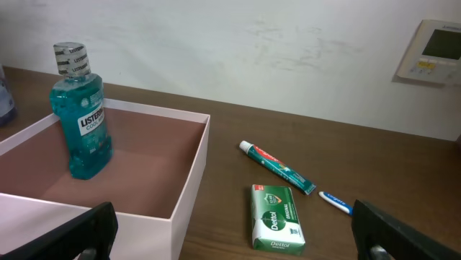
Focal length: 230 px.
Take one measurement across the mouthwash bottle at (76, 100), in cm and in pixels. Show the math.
Actual span: about 17.6 cm
Opposite edges: (68, 43), (89, 178)
Span in the image = sqrt((89 - 68)^2 + (178 - 43)^2) = 137 px
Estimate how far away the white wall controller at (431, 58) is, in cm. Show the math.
Actual span: about 12.7 cm
Opposite edges: (428, 81), (436, 21)
Span in the image = sqrt((436 - 428)^2 + (81 - 21)^2) = 61 px
Depth = focal length * actual span / span in the image = 230 * 12.7 / 61 = 47.9 cm
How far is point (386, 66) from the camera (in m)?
0.541
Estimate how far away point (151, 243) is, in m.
0.189
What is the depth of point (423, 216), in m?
0.353
